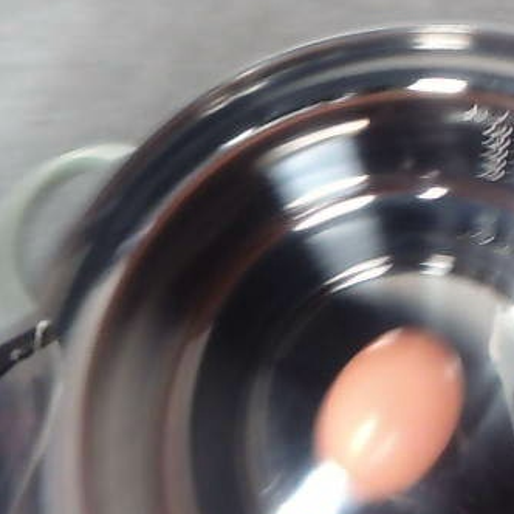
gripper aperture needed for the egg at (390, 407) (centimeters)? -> 5.5 centimeters
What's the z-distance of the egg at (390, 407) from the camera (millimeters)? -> 231 millimeters
